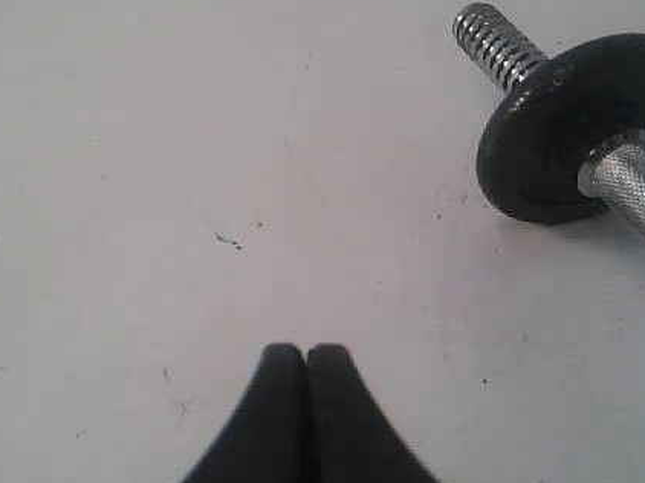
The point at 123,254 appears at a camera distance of 0.32 meters.
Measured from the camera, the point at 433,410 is 0.27 meters away.
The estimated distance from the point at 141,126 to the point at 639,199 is 0.24 meters.
